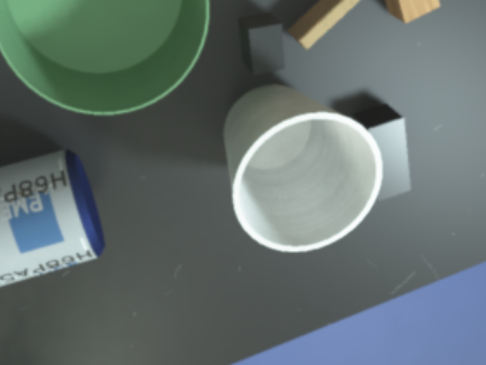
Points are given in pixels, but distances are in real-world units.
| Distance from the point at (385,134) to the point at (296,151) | 5.9 centimeters |
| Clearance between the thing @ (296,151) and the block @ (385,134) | 2.3 centimeters |
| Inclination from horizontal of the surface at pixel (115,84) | 86° |
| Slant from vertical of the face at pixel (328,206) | 10° |
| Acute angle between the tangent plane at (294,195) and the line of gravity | 10° |
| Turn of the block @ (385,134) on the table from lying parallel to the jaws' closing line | 76° |
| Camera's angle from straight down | 32° |
